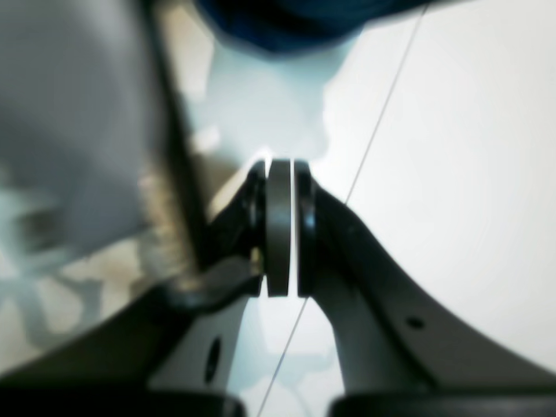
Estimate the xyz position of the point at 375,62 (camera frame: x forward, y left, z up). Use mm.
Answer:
(231, -72, 107)

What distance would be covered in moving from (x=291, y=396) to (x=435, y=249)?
14.8cm

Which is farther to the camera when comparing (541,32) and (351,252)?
(541,32)

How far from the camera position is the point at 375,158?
0.229 metres

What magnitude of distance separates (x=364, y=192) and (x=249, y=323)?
12.0 centimetres

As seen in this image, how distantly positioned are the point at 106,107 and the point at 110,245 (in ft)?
0.282

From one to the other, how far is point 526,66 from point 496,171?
9.4cm

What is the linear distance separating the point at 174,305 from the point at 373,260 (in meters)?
0.044

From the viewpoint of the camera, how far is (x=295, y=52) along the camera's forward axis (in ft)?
0.708

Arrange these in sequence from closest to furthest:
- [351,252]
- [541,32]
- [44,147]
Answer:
[351,252]
[44,147]
[541,32]

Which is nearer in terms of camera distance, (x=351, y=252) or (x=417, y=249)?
(x=351, y=252)

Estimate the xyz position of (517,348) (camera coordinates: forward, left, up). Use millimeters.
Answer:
(245, -190, -111)

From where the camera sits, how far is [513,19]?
0.833 ft

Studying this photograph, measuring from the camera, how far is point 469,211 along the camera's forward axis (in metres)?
0.241

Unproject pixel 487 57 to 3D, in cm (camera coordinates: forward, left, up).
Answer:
(24.8, -16.8, 12.1)

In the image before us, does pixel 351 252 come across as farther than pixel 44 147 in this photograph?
No

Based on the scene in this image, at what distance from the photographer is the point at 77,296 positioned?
0.196 metres

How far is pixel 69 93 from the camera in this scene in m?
0.197

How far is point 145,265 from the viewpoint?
0.202 m

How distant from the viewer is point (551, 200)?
0.254m

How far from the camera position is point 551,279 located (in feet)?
0.826

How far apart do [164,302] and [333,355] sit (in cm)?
18.9

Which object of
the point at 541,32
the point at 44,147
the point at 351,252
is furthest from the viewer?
the point at 541,32
